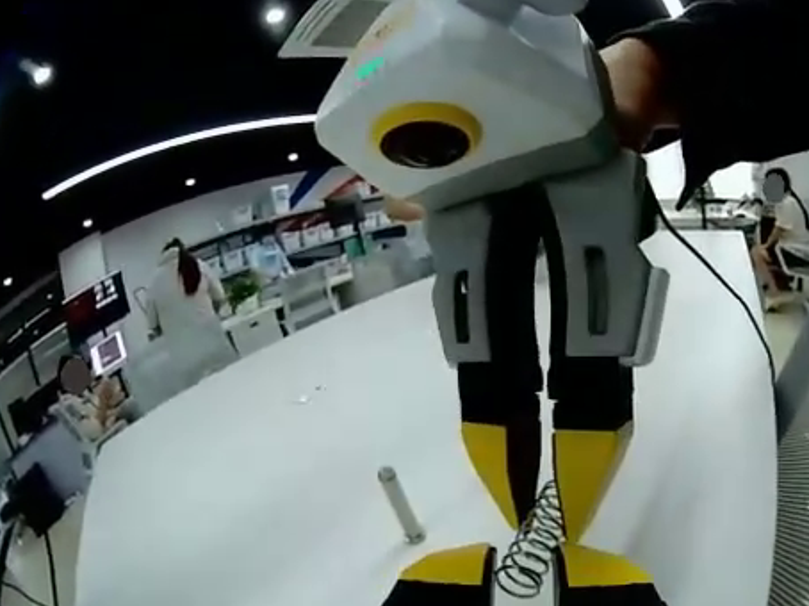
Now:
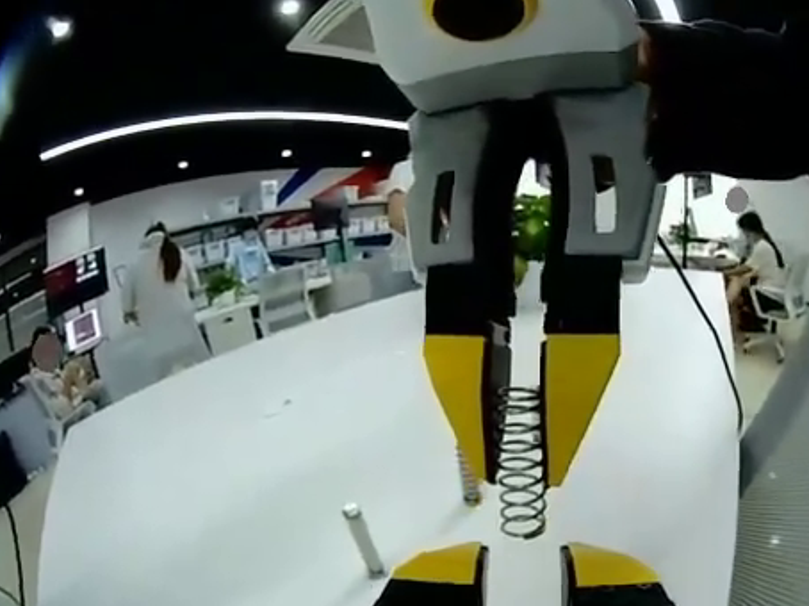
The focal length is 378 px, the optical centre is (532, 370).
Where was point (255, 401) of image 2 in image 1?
[286, 394]
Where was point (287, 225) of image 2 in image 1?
[303, 227]
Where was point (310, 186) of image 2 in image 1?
[322, 186]
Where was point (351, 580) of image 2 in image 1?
[388, 546]
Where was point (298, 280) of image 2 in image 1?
[320, 279]
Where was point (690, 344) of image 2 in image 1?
[716, 300]
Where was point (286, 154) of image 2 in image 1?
[292, 158]
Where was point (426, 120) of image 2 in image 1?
moved
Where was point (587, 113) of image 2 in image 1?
moved
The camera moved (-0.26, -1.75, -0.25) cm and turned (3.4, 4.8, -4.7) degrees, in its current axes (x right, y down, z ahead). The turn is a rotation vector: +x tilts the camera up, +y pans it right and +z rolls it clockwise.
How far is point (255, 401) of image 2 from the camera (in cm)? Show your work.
In image 1: (286, 394)
Lens distortion: too large to triangulate
Depth ~ 50.4 cm
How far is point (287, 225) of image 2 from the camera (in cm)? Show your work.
In image 1: (303, 227)
Lens distortion: too large to triangulate
Depth ~ 465.6 cm
